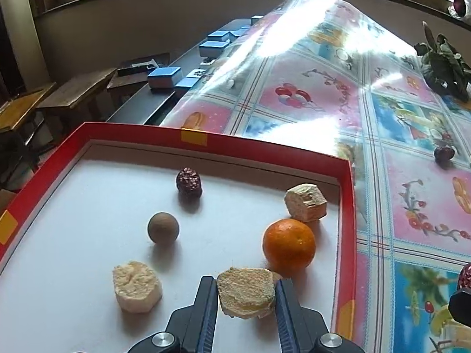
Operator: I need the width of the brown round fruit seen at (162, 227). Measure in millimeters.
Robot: About 21 mm.
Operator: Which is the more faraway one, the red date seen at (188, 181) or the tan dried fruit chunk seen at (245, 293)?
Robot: The farther one is the red date.
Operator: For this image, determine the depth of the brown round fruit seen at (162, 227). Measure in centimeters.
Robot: Around 17.8 cm.
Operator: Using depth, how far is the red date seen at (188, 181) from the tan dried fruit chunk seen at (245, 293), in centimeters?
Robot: About 12.0 cm apart.
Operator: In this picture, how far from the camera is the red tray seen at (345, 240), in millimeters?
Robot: Maybe 188 mm.
